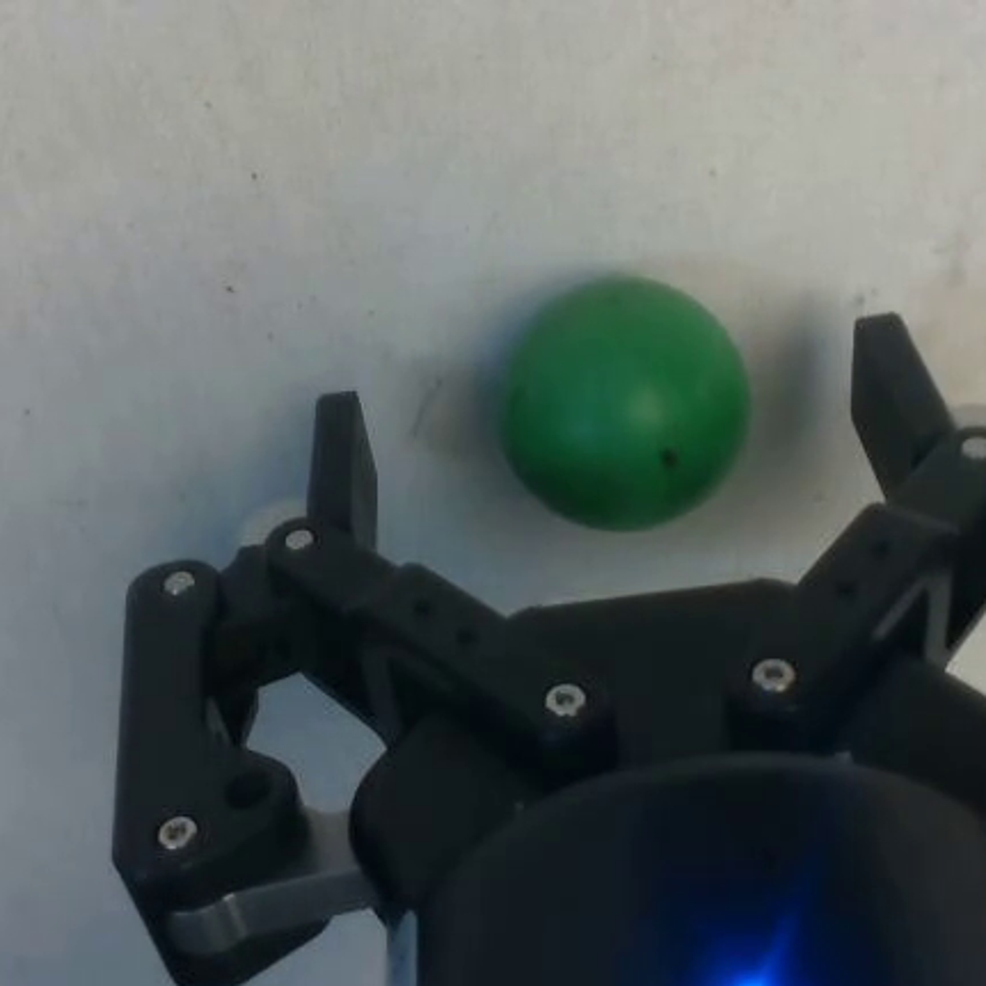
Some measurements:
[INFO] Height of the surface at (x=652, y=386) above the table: 0.036 meters
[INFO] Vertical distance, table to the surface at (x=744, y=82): 0.000 meters
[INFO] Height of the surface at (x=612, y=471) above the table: 0.040 meters
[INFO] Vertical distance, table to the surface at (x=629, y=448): 0.040 meters
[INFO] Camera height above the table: 0.227 meters
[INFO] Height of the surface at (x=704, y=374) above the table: 0.033 meters
